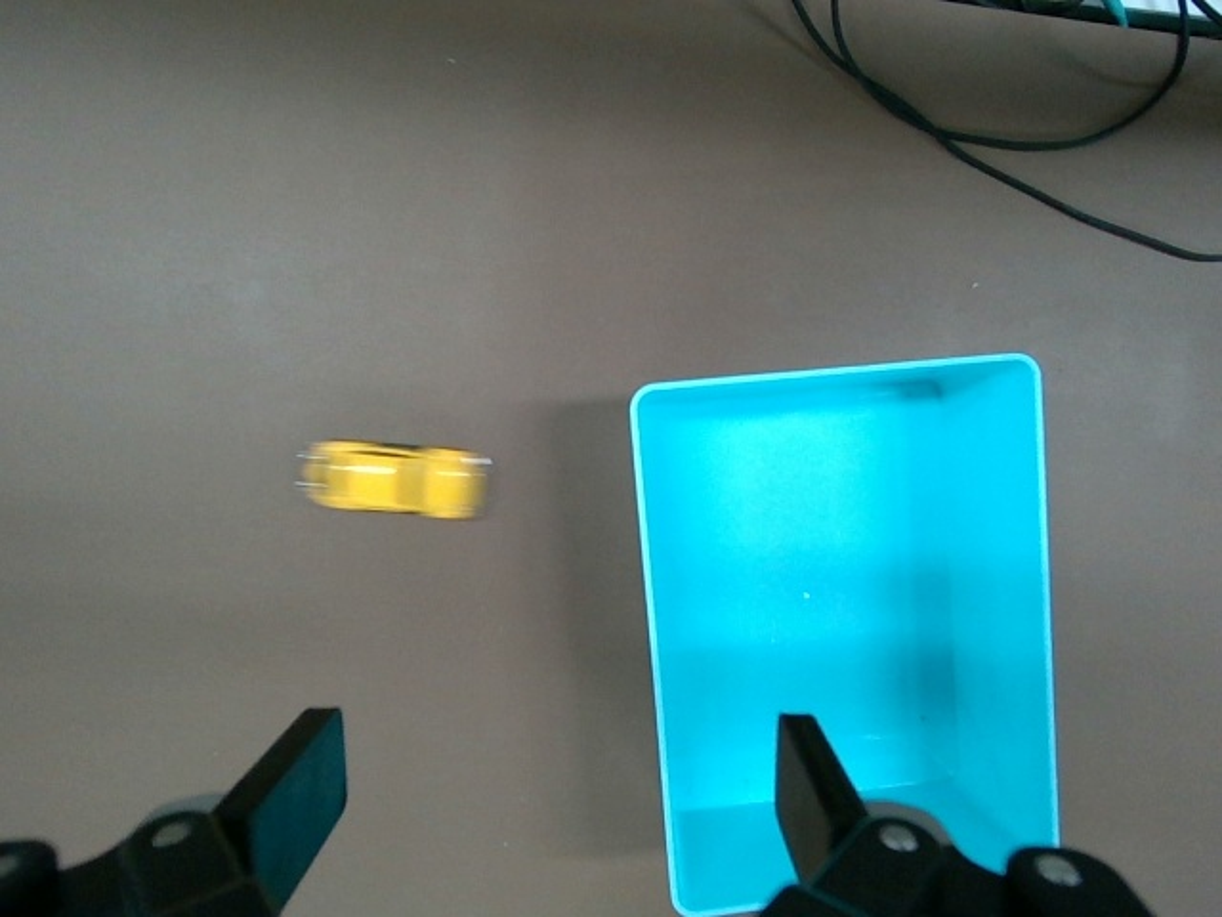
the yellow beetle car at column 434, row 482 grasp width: 4.7 centimeters
